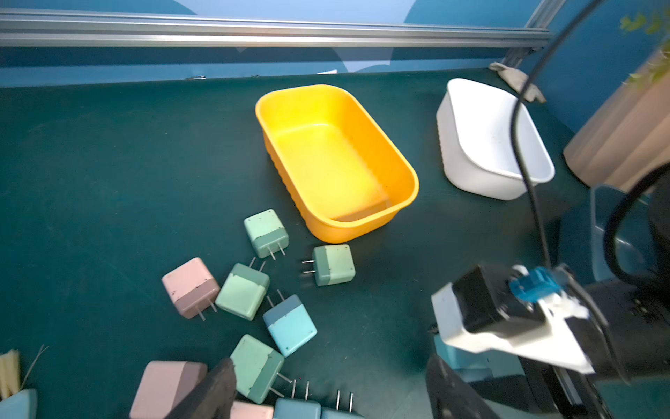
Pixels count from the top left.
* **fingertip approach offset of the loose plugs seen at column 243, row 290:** 12 cm
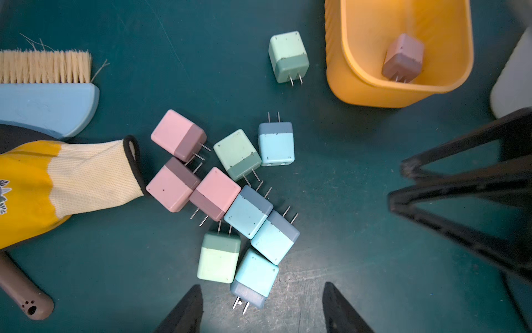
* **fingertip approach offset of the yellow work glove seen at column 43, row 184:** 9 cm
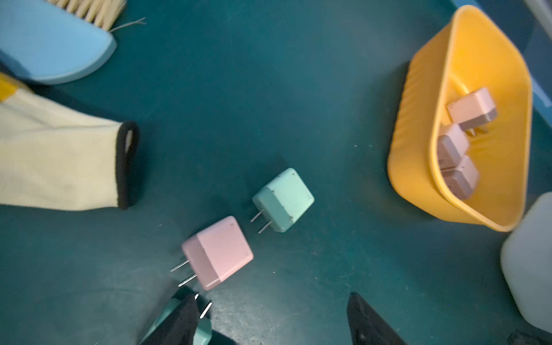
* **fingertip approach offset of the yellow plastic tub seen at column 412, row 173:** 12 cm
